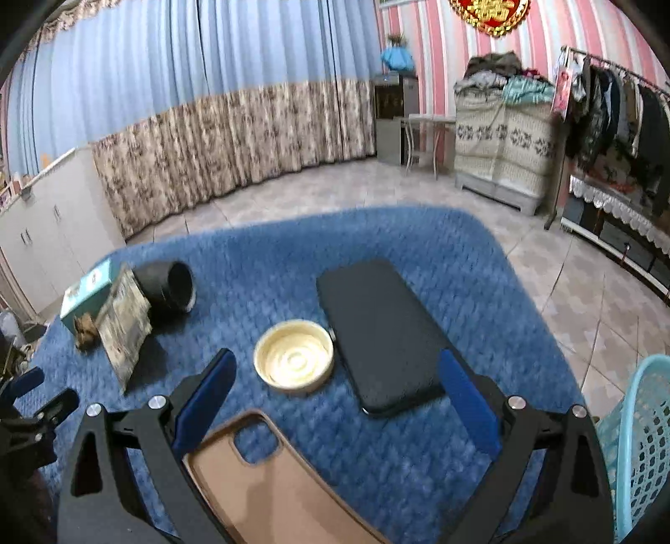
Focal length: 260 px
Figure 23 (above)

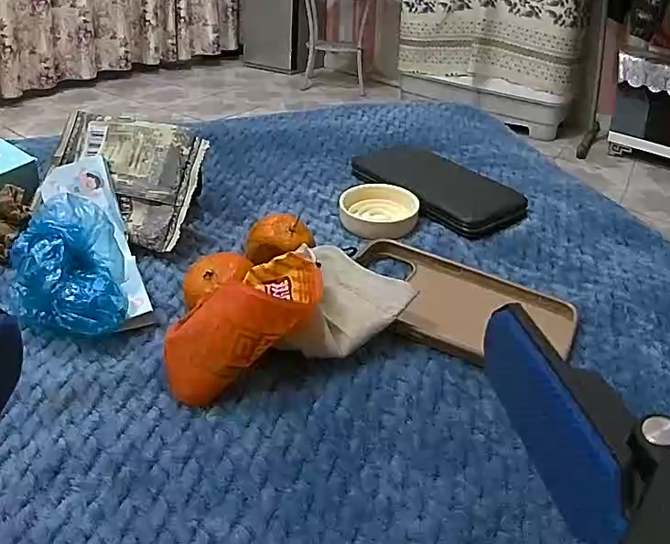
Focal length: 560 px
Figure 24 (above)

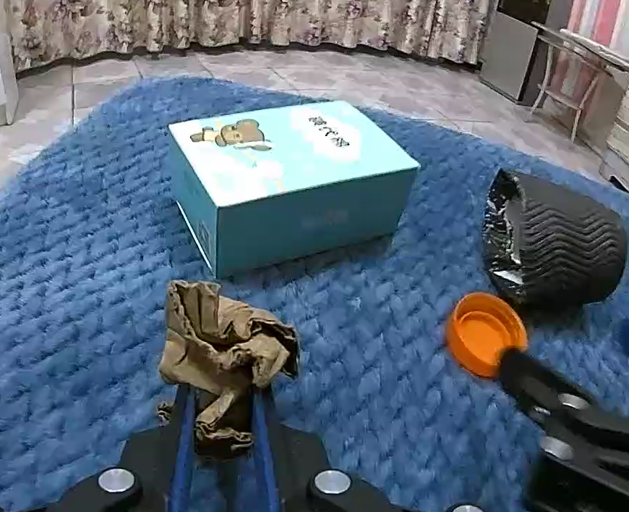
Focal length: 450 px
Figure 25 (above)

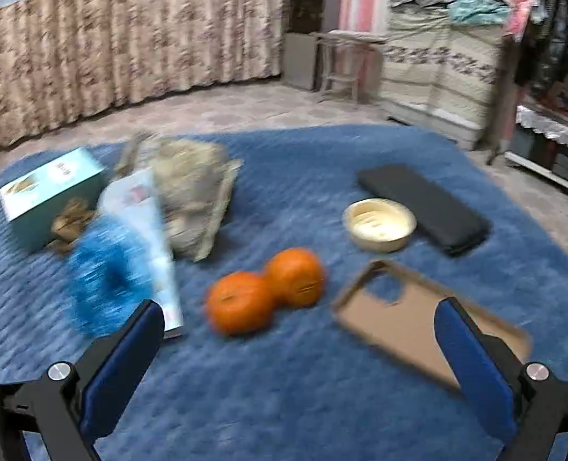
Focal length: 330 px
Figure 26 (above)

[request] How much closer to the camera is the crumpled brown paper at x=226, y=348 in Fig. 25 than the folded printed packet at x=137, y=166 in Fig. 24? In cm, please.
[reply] 26.9 cm.
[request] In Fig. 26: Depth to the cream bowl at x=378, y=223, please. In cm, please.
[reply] About 30.6 cm.
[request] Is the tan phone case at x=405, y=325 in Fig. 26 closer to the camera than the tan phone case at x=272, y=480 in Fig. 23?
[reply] No.
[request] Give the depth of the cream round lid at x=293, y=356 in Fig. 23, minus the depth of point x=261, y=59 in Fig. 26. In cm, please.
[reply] -255.9 cm.
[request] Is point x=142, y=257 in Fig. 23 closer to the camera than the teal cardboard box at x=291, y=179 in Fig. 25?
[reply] No.
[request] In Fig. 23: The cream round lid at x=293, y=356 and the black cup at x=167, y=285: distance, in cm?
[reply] About 15.0 cm.
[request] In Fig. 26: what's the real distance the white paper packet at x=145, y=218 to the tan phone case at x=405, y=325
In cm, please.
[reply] About 21.6 cm.
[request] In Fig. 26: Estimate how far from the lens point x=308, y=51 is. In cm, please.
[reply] About 255.5 cm.
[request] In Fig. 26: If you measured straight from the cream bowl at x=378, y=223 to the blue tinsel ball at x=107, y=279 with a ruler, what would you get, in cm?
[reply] About 23.7 cm.
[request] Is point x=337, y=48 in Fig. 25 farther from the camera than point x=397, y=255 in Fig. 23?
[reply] Yes.
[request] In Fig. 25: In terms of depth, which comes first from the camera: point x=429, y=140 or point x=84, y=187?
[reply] Point x=84, y=187.
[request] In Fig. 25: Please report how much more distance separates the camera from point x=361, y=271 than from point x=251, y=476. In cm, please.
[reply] About 8.7 cm.
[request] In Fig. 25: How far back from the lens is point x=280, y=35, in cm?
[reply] About 222.2 cm.
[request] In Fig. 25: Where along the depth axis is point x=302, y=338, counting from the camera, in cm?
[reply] About 19.0 cm.
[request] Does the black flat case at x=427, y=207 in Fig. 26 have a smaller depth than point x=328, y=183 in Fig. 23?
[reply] Yes.
